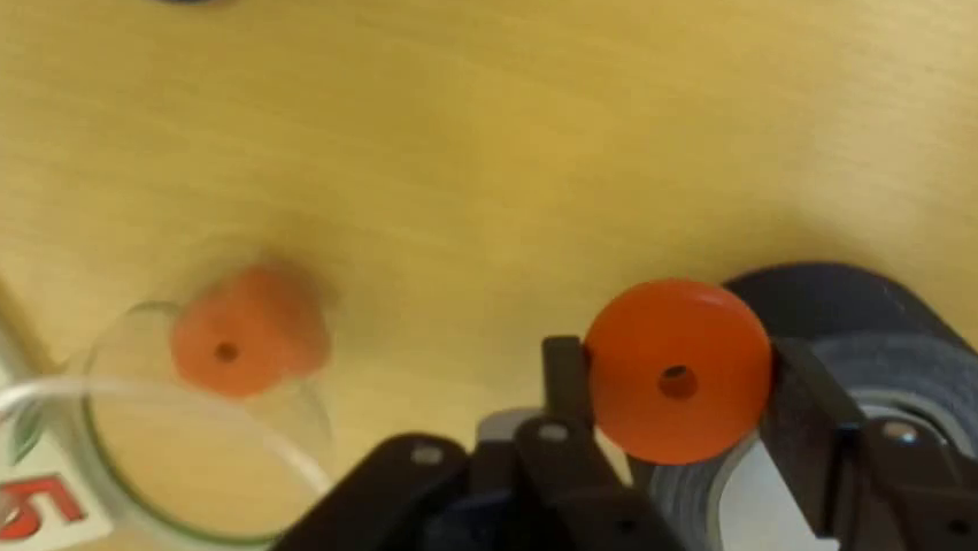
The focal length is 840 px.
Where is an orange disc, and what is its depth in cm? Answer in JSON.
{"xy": [676, 334], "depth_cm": 15.6}
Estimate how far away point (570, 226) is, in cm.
26.6
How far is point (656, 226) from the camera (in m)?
0.268
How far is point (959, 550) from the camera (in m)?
0.092
